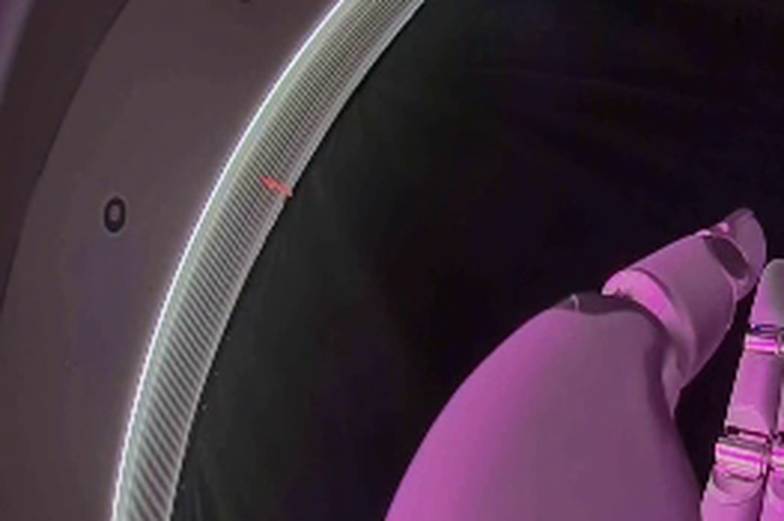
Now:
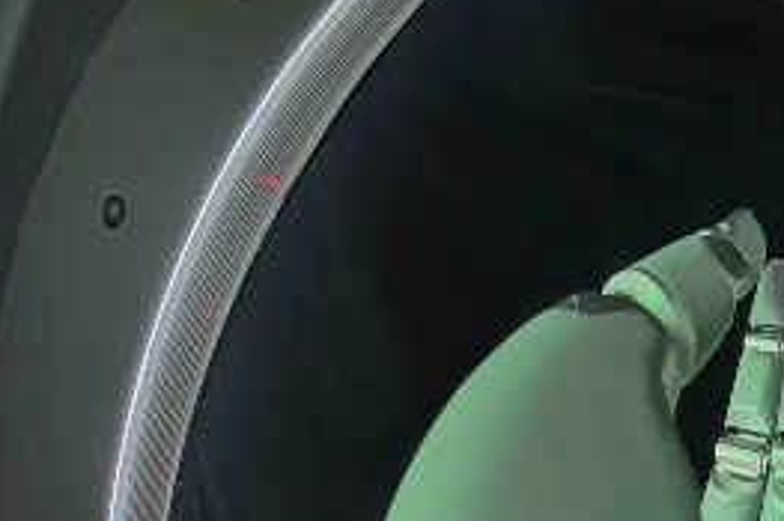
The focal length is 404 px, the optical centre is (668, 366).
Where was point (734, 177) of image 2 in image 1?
[736, 174]
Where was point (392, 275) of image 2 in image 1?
[393, 275]
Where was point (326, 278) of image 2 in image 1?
[328, 278]
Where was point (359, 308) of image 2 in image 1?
[360, 308]
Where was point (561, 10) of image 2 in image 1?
[562, 9]
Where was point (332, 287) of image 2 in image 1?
[334, 287]
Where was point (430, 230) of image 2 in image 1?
[432, 230]
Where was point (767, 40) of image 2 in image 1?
[769, 37]
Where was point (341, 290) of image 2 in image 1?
[343, 290]
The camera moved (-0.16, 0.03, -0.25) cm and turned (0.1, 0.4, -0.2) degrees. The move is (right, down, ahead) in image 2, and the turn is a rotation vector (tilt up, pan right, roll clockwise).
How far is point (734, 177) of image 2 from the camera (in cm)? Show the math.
Same point in image 1: (736, 174)
Lens distortion: too large to triangulate
Depth by eye ≈ 66.8 cm
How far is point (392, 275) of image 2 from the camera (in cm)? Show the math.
Same point in image 1: (393, 275)
Lens distortion: too large to triangulate
Depth by eye ≈ 77.0 cm
